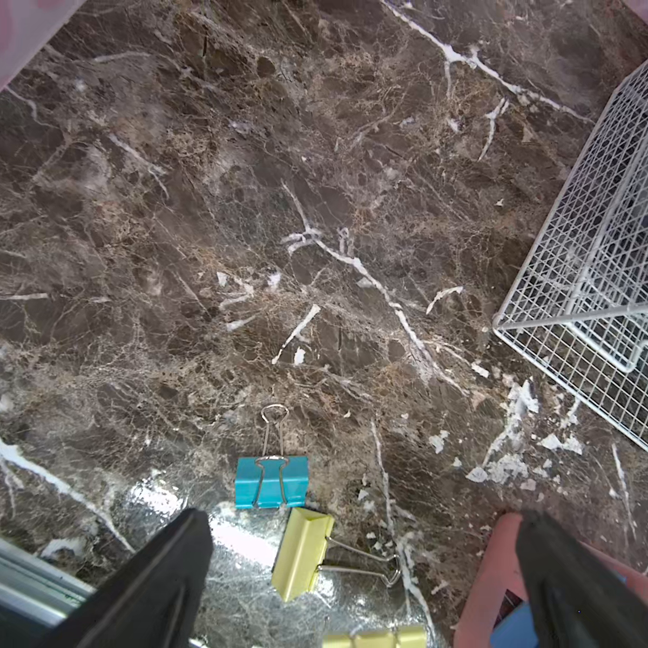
fingertips to the blue clip located at (258, 493)	18.4 cm.
